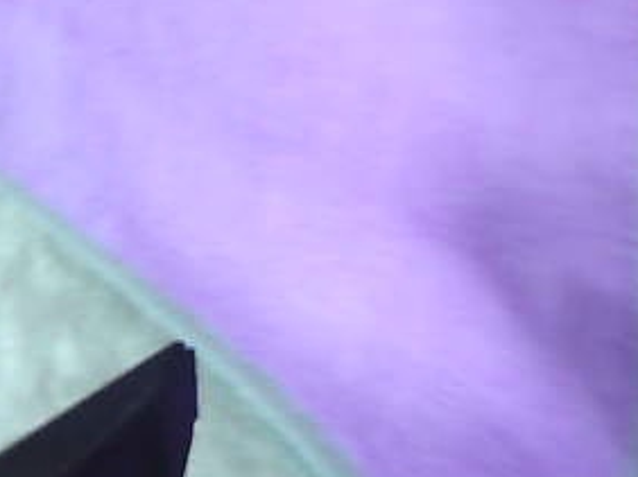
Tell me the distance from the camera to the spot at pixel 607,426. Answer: I'd estimate 4.7 inches.
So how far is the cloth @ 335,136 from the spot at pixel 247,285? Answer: That's roughly 1.5 inches.
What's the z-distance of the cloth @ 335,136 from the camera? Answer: Maybe 6.7 inches.
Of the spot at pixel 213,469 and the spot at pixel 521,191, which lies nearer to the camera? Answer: The closer one is the spot at pixel 521,191.
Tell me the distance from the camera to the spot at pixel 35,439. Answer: 4.2 inches from the camera.
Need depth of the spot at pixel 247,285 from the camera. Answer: Around 7.6 inches.
